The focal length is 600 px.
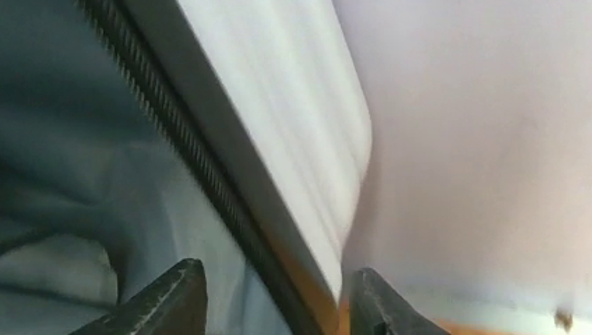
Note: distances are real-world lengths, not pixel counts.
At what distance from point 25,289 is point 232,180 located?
0.197 metres

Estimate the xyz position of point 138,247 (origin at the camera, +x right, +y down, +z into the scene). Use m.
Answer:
(-0.077, 0.040, 0.294)

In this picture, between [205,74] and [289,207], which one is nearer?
[205,74]

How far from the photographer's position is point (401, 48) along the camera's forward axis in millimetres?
228

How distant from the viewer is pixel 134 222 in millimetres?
303

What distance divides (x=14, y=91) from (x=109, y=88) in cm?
5.6

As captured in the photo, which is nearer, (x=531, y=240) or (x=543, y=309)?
(x=531, y=240)

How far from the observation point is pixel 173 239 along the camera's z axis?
292 mm

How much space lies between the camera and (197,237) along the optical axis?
287 millimetres

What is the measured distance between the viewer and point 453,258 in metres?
0.343

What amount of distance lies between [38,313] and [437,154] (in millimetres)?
202

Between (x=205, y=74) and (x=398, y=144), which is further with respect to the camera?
(x=398, y=144)

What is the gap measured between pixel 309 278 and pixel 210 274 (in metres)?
0.101

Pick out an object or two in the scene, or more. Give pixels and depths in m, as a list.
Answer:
- lid [272,11]: 0.164 m

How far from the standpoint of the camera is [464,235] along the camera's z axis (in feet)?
1.049

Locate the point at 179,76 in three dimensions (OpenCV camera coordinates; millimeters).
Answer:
(-24, -19, 126)

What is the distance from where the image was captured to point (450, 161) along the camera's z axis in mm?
274

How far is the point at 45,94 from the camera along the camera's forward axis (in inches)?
11.77
